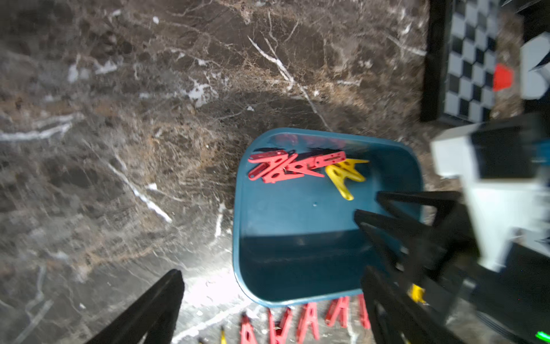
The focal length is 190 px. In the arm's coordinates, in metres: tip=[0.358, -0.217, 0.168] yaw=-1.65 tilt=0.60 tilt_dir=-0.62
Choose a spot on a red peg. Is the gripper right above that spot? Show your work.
Red peg: at (281, 332)
Going straight down, the gripper lands at: (239, 230)
Gap right in the picture ~ 0.065 m
Gap up in the picture ~ -0.142 m
Picture right, in the arm's axes = (cos(yaw), sin(yaw)) = (cos(-1.65), sin(-1.65)) = (-0.079, -0.997)
Picture up, in the arm's axes = (-sin(yaw), cos(yaw)) = (0.997, -0.079)
Move = gap right * picture right + gap up * picture up = 0.065 * (-0.079, -0.997) + (-0.142) * (0.997, -0.079) = (-0.147, -0.054) m
Goal = tip + move = (0.358, -0.217) + (-0.147, -0.054) = (0.211, -0.271) m
Length of the move = sqrt((-0.147)**2 + (-0.054)**2) = 0.157 m
Lined up (within 0.02 m)? 0.157 >= 0.02, so no
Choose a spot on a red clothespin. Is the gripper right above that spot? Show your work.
Red clothespin: at (308, 318)
Going straight down, the gripper lands at: (239, 230)
Gap right in the picture ~ 0.103 m
Gap up in the picture ~ -0.132 m
Picture right, in the arm's axes = (cos(yaw), sin(yaw)) = (cos(-1.65), sin(-1.65)) = (-0.079, -0.997)
Picture up, in the arm's axes = (-sin(yaw), cos(yaw)) = (0.997, -0.079)
Move = gap right * picture right + gap up * picture up = 0.103 * (-0.079, -0.997) + (-0.132) * (0.997, -0.079) = (-0.140, -0.092) m
Goal = tip + move = (0.358, -0.217) + (-0.140, -0.092) = (0.218, -0.309) m
Length of the move = sqrt((-0.140)**2 + (-0.092)**2) = 0.168 m
Lined up (within 0.02 m)? 0.168 >= 0.02, so no
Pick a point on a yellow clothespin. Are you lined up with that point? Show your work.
Yellow clothespin: at (339, 171)
Going straight down, the gripper lands at: (239, 230)
Gap right in the picture ~ 0.149 m
Gap up in the picture ~ 0.051 m
Picture right, in the arm's axes = (cos(yaw), sin(yaw)) = (cos(-1.65), sin(-1.65)) = (-0.079, -0.997)
Picture up, in the arm's axes = (-sin(yaw), cos(yaw)) = (0.997, -0.079)
Move = gap right * picture right + gap up * picture up = 0.149 * (-0.079, -0.997) + 0.051 * (0.997, -0.079) = (0.039, -0.153) m
Goal = tip + move = (0.358, -0.217) + (0.039, -0.153) = (0.397, -0.370) m
Length of the move = sqrt(0.039**2 + (-0.153)**2) = 0.158 m
Lined up (within 0.02 m)? 0.158 >= 0.02, so no
